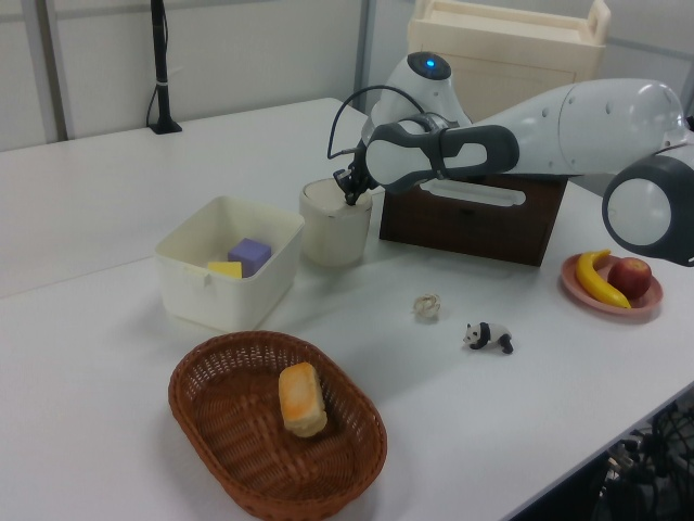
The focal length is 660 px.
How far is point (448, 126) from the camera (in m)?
0.97
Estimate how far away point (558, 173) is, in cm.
81.0
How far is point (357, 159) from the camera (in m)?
1.14
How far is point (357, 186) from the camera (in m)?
1.20
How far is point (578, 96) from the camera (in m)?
0.76
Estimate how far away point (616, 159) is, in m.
0.74
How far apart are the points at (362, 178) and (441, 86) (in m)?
0.26
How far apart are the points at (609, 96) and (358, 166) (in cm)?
49.7
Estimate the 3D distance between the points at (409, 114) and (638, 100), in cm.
37.2
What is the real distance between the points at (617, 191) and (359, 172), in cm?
55.6
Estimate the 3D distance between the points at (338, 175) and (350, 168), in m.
0.02
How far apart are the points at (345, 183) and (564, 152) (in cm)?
47.5
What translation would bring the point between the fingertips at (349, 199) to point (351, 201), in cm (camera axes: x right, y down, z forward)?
0.4, 0.6, -1.6
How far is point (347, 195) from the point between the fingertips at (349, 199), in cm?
2.4
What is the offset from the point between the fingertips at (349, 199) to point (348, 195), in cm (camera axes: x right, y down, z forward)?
-0.2, -0.4, -2.7
